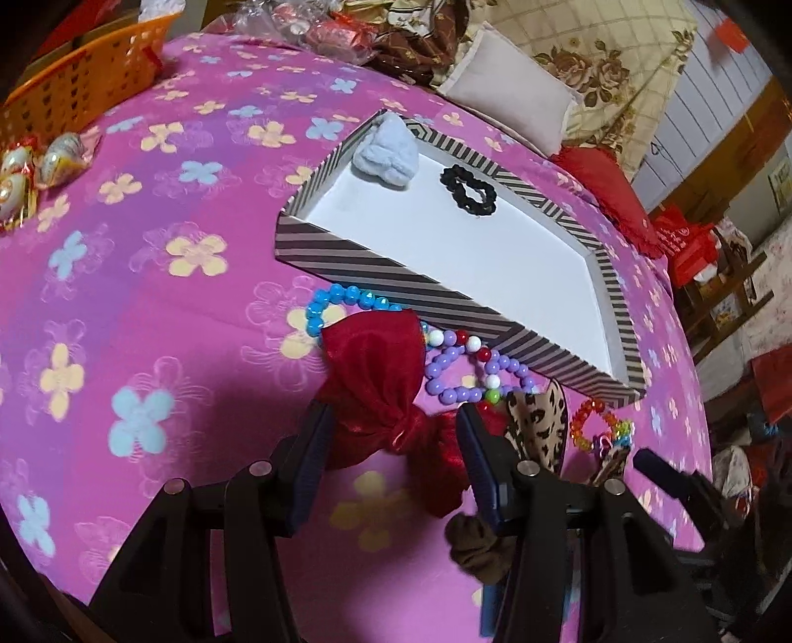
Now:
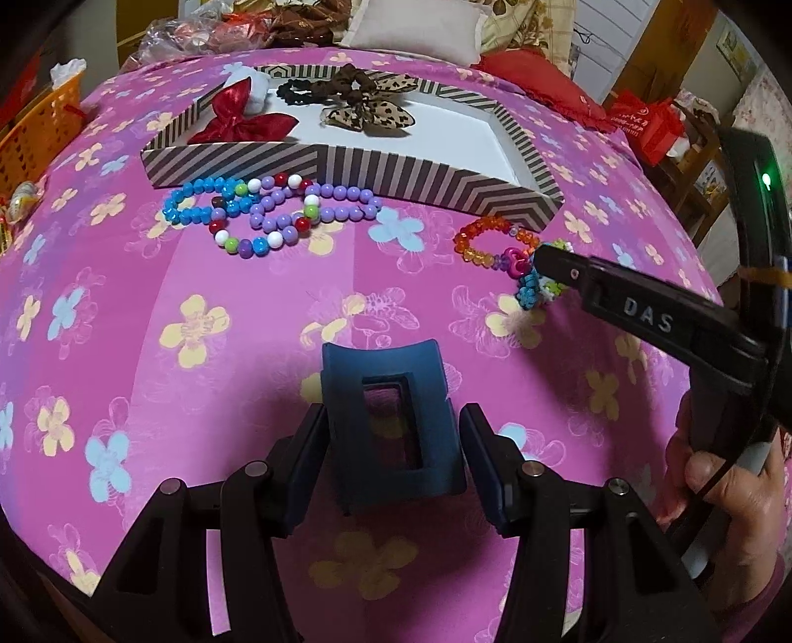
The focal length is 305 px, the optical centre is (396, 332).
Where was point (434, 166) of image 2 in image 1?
[587, 365]
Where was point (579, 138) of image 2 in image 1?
[636, 269]
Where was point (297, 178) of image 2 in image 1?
[479, 344]
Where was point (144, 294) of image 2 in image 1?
hidden
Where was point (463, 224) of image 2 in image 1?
[577, 405]
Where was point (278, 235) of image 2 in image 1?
hidden
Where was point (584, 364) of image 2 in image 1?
hidden
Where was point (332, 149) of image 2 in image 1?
[525, 330]
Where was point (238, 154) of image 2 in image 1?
[427, 291]
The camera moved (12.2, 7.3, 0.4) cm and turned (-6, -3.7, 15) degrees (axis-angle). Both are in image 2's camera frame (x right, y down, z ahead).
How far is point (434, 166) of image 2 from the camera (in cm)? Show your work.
Match in image 1: (587, 365)
Lens distortion: too large to triangulate
Depth ≈ 17.2 cm
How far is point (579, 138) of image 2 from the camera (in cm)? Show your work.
Match in image 1: (636, 269)
Lens distortion: too large to triangulate
Depth ≈ 44.0 cm
